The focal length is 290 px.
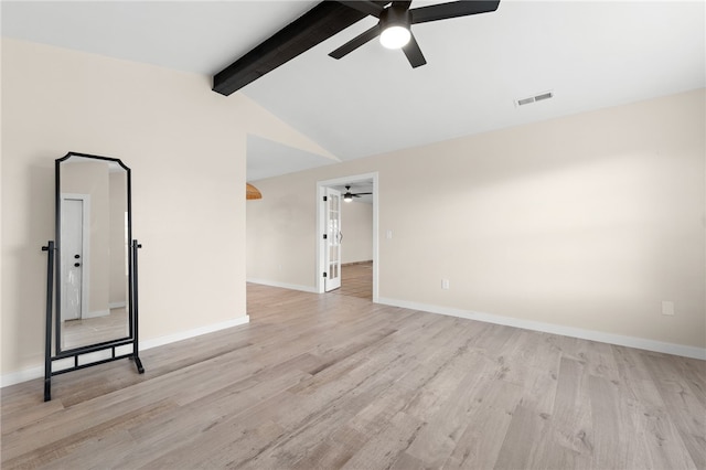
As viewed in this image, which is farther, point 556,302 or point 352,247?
point 352,247

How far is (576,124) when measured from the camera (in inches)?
128

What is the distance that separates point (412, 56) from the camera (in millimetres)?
2223

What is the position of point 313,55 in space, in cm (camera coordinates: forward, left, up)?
(296, 40, 184)

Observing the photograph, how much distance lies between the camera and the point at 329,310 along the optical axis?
170 inches

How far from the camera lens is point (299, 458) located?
1482mm

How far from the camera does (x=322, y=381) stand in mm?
2250

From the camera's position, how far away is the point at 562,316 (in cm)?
332

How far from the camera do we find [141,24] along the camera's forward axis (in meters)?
2.39

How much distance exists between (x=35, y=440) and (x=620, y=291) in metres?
4.80

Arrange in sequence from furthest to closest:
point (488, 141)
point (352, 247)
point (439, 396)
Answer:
point (352, 247), point (488, 141), point (439, 396)

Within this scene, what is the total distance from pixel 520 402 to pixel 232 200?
3473mm

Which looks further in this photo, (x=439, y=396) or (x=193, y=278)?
(x=193, y=278)

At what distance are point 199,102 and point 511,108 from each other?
3558mm

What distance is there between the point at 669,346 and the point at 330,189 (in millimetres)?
5050

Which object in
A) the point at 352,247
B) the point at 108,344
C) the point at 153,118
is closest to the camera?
the point at 108,344

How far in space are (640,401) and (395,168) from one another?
369 cm

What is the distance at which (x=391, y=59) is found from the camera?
2.89m

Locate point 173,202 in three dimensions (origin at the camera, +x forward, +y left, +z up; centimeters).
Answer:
(308, 191, 35)

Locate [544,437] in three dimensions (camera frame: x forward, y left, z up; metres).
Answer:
(1.64, -1.09, -1.15)

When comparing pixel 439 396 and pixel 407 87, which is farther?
pixel 407 87

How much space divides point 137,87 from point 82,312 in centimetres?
214

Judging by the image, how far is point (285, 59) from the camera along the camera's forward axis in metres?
2.76
